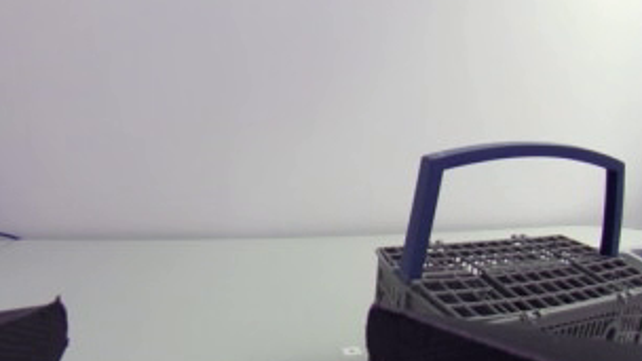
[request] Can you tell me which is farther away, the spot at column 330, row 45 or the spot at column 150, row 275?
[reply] The spot at column 330, row 45.
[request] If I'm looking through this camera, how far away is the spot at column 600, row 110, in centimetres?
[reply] Approximately 95.3 centimeters.
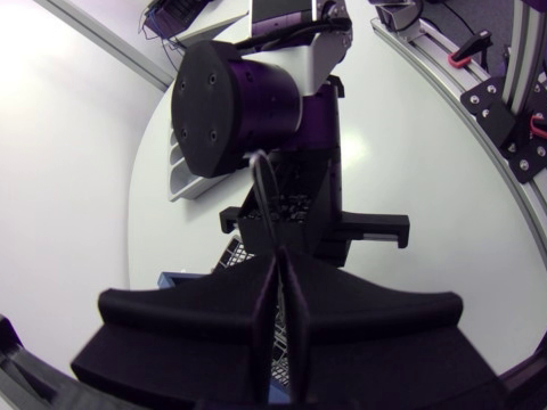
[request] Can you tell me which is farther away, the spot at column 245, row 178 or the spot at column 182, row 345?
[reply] The spot at column 245, row 178.
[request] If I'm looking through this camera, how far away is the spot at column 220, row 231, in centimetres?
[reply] Approximately 51.1 centimeters.
